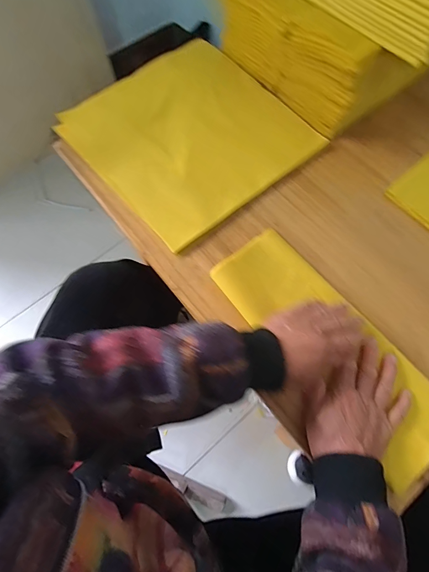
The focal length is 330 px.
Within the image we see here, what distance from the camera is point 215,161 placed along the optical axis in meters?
0.50

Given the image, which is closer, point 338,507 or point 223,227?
point 338,507

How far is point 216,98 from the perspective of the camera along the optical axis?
54.1 cm

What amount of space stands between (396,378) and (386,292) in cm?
11.2

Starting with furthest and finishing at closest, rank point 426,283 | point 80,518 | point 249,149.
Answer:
point 249,149, point 426,283, point 80,518

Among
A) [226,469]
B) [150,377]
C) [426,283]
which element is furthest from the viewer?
[226,469]

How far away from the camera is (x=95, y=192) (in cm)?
49.9

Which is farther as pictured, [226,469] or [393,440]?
[226,469]

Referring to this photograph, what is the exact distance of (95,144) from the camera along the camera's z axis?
51.3cm

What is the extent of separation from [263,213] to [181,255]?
13.5 centimetres

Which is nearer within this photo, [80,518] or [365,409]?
[80,518]

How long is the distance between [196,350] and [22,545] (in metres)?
0.17

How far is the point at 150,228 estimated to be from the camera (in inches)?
18.52

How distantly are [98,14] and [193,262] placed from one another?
3.265 feet

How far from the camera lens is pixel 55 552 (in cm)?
18.3

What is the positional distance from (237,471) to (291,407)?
45.0 cm

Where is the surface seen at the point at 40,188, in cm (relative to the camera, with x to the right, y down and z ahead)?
(-52.3, -29.1, 99.9)

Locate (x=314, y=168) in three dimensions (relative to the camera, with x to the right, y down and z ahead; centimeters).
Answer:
(15.2, -17.9, 50.8)

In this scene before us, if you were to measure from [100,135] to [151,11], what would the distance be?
2.784 ft

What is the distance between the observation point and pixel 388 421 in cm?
36.1

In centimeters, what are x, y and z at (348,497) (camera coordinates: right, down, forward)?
(11.6, 18.3, 28.9)

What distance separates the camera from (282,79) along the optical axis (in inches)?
20.96

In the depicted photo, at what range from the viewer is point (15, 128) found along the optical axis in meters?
0.96
